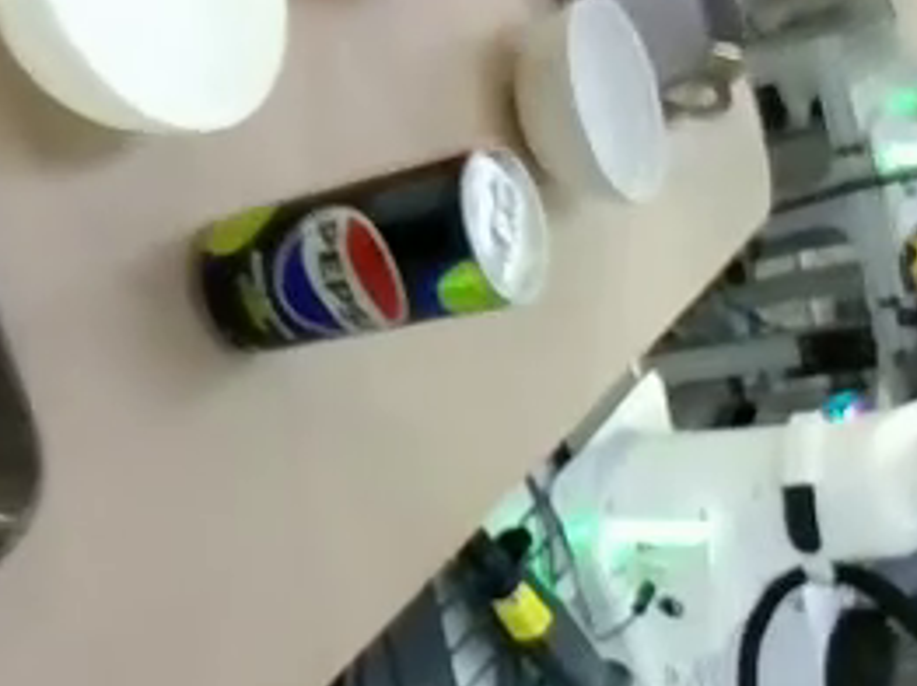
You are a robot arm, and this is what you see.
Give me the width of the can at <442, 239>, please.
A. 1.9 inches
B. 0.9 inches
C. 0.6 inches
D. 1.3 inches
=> A
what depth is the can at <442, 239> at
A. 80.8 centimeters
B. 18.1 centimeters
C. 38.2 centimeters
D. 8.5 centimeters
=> C
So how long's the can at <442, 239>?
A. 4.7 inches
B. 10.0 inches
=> A
